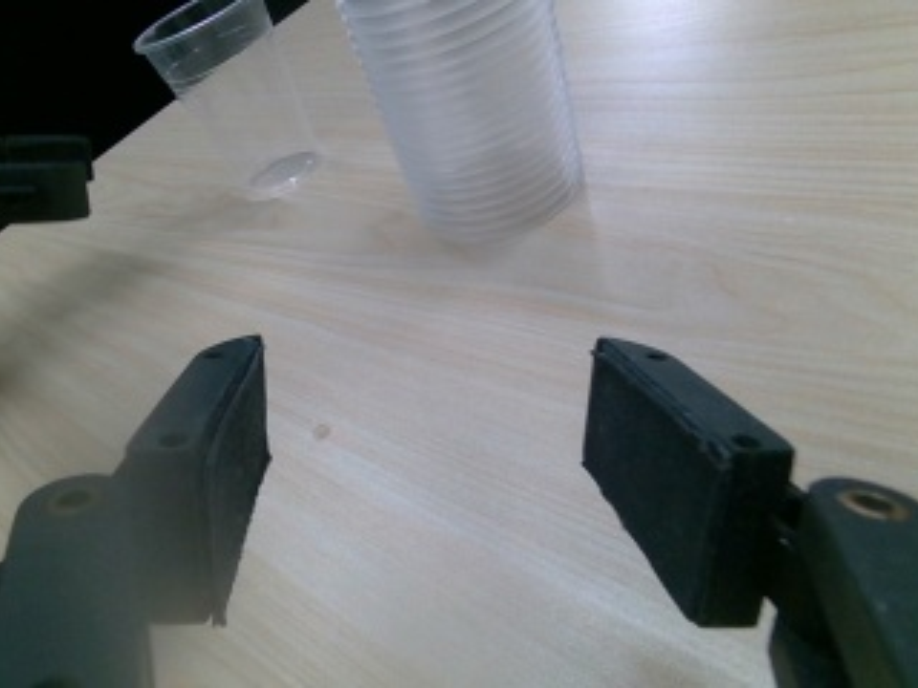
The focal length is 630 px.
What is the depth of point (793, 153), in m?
0.214
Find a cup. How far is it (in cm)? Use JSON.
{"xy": [210, 50], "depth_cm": 28.5}
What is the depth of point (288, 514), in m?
0.186
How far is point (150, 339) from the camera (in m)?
0.284
